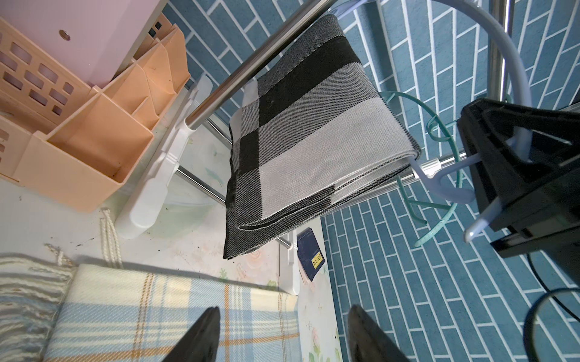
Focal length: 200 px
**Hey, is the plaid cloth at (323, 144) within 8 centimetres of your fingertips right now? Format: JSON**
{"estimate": false}

